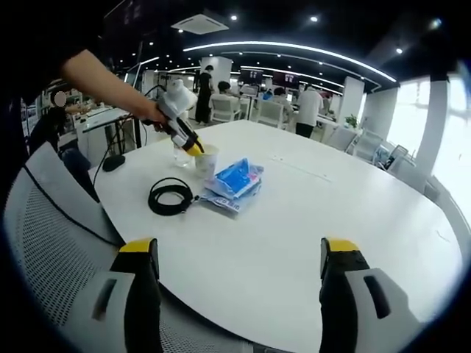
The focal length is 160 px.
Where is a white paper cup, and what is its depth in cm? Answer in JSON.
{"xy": [204, 162], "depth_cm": 41.9}
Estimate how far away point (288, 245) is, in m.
0.28
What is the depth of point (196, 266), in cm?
21.7
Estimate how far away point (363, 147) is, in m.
1.78
